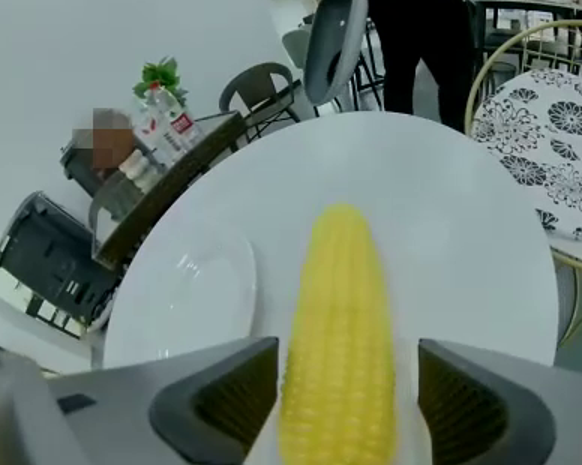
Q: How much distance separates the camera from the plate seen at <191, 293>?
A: ~0.24 m
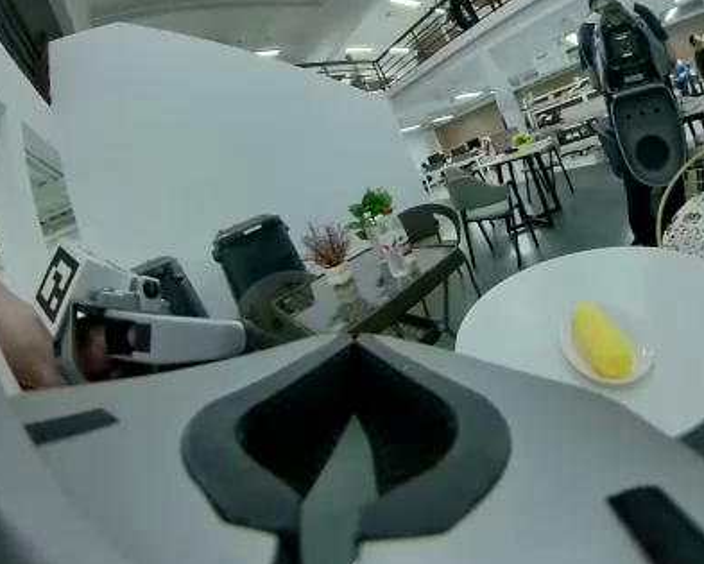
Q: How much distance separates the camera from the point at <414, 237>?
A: ~2.08 m
